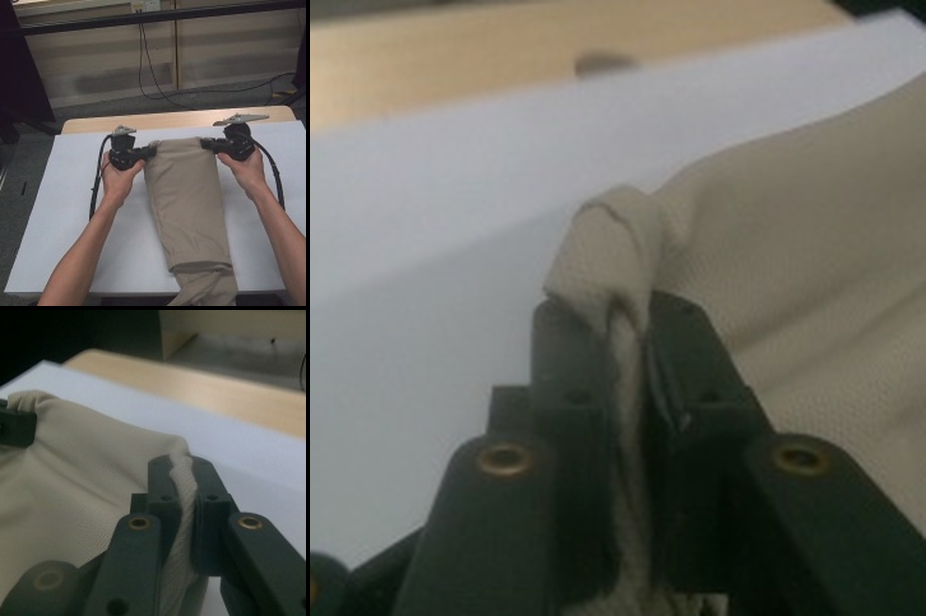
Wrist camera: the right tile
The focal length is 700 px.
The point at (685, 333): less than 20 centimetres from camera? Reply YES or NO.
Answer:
YES.
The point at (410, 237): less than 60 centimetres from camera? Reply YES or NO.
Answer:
YES.
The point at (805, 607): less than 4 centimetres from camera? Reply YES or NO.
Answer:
NO.
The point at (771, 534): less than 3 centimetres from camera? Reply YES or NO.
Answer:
NO.
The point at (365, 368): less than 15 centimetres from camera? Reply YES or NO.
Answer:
NO.
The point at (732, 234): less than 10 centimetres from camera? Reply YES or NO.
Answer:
NO.
